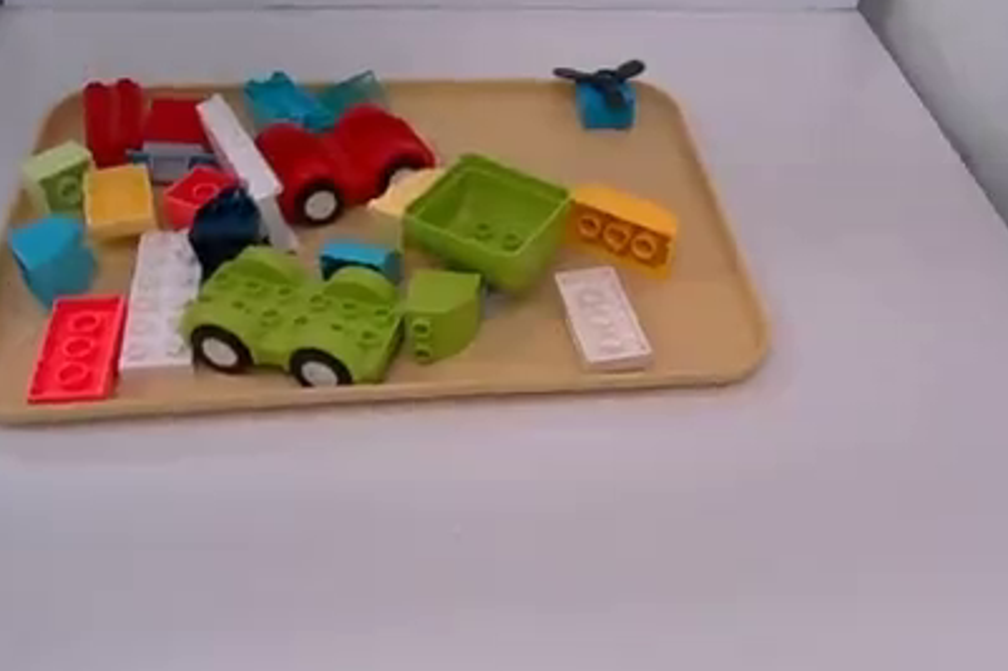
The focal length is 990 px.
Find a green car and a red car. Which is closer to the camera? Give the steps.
Green car: pixel (295, 322), depth ≈ 45.1 cm
Red car: pixel (343, 164), depth ≈ 53.0 cm
Depths: 45.1 < 53.0
Answer: green car
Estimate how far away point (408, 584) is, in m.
0.392
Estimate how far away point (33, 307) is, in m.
0.474
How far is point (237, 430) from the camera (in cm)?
43.8
